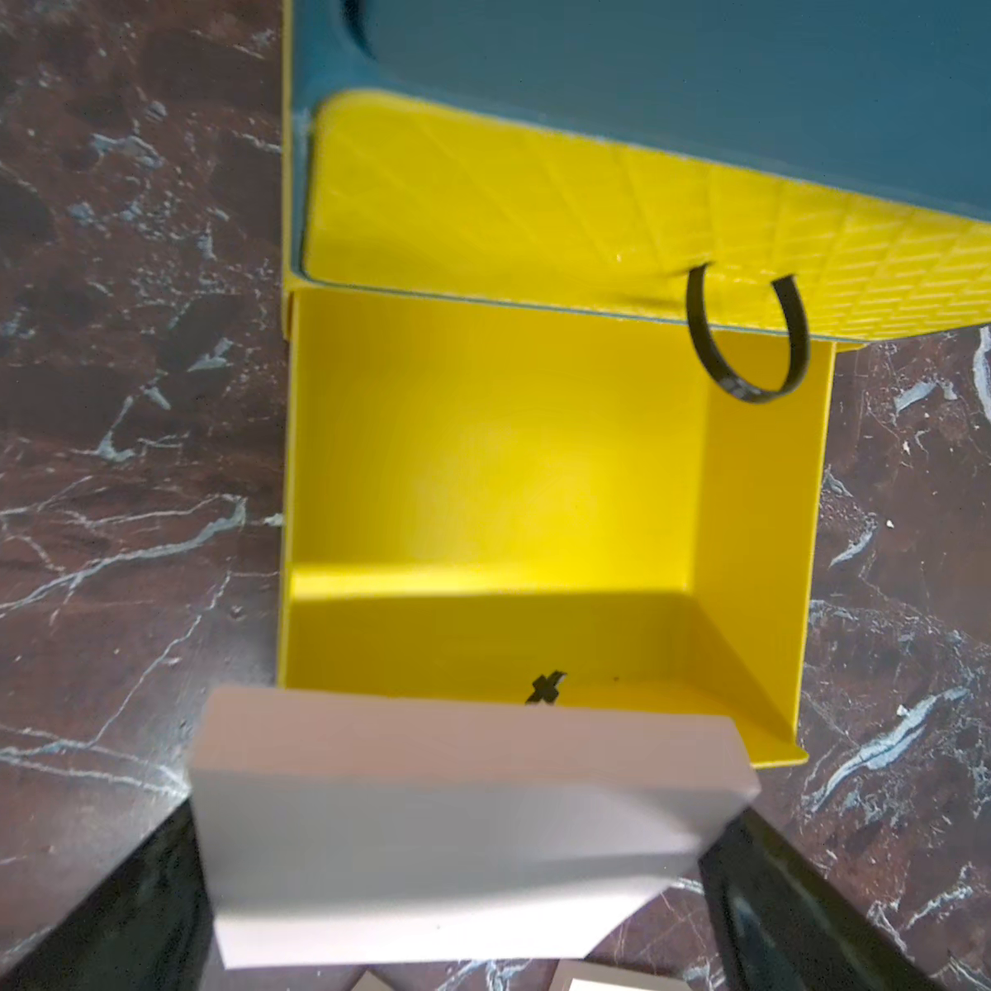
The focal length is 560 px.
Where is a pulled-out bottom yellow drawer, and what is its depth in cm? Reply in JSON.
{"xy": [549, 510], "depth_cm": 23.2}
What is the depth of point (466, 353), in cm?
21.5
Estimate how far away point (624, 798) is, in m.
0.075
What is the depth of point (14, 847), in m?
0.182
